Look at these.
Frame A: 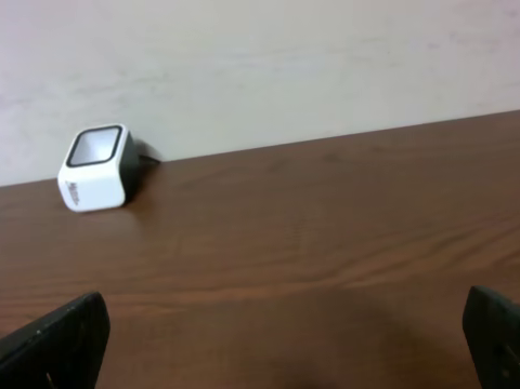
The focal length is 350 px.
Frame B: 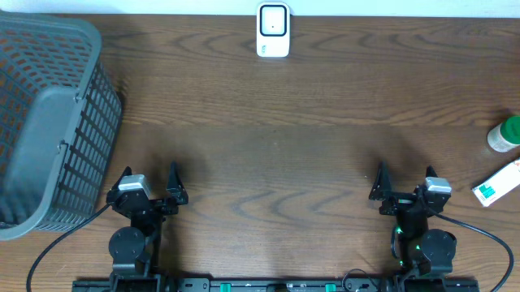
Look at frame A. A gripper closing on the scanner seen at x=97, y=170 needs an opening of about 0.119 metres.
